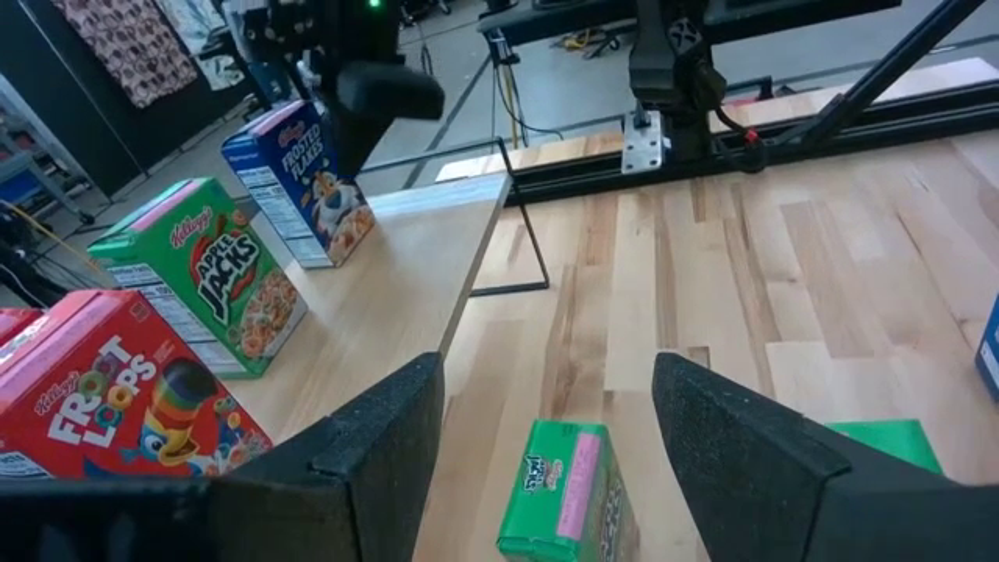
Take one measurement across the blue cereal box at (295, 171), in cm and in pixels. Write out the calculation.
Physical span ≈ 12.7 cm
Endpoints: (260, 118), (350, 253)
Span in pixels = √((350 - 260)² + (253 - 118)²) = 162 px
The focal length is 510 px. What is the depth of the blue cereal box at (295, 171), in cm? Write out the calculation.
Depth = focal length × physical span / span in pixels = 510 × 12.7 / 162 = 40.0 cm
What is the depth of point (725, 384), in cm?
8.8
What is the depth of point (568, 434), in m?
0.26
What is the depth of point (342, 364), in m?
0.33
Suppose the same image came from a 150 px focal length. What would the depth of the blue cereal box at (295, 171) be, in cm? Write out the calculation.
Depth = focal length × physical span / span in pixels = 150 × 12.7 / 162 = 11.8 cm
